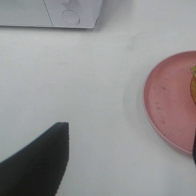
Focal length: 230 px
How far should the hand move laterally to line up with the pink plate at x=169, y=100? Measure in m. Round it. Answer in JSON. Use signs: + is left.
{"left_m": -0.07}
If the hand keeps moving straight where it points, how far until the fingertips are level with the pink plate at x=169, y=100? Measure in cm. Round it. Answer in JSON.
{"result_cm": 24}
